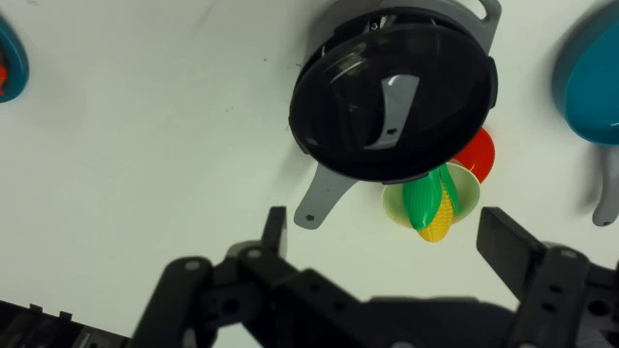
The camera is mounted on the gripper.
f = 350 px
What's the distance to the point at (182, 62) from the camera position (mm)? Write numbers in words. two hundred eighty-six millimetres
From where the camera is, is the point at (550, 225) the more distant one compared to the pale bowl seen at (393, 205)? yes
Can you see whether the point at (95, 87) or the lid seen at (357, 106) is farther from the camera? the point at (95, 87)
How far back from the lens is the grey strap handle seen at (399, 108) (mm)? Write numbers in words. one hundred ninety millimetres
